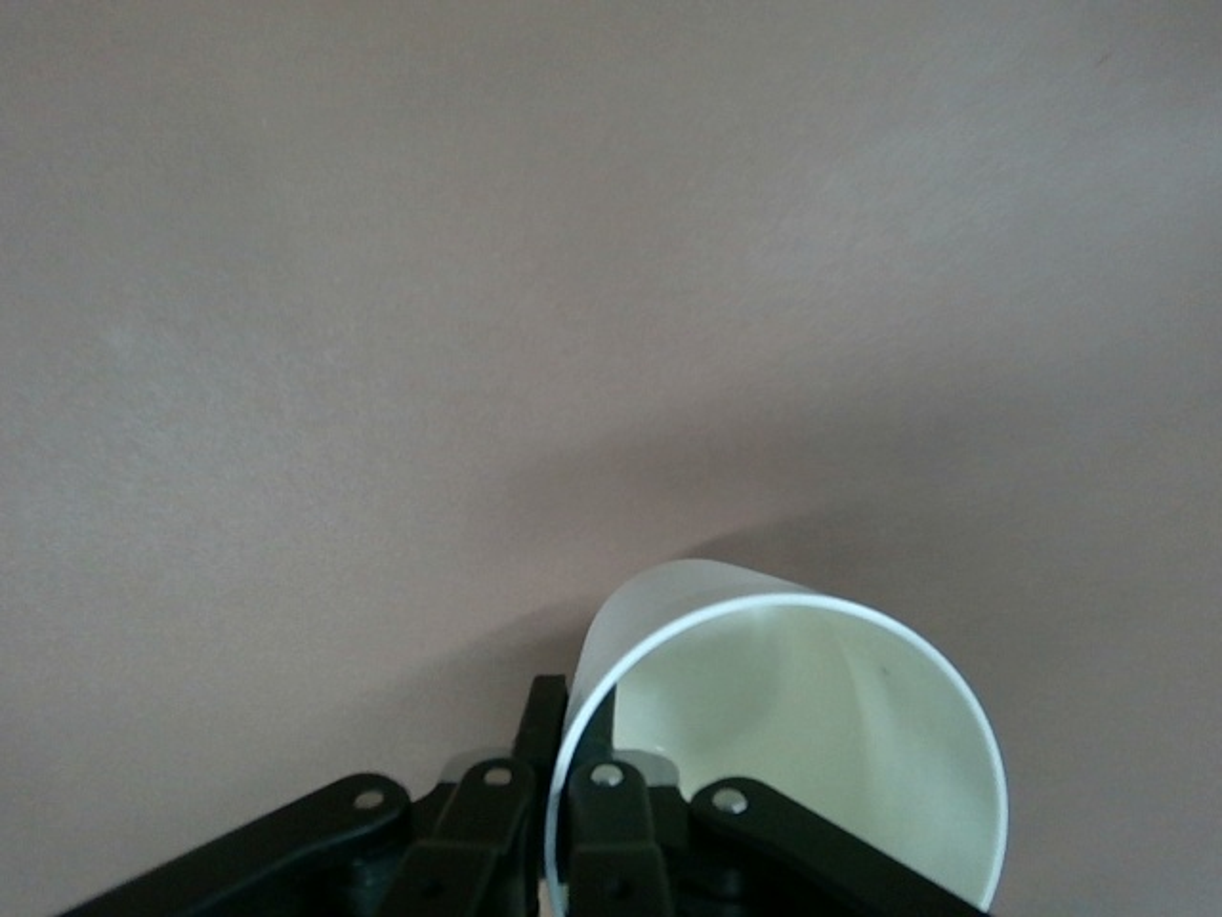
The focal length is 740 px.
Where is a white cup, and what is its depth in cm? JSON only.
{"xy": [745, 673], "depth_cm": 21.2}
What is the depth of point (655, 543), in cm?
24.6
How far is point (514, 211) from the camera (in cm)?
23.9
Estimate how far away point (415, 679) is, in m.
0.239
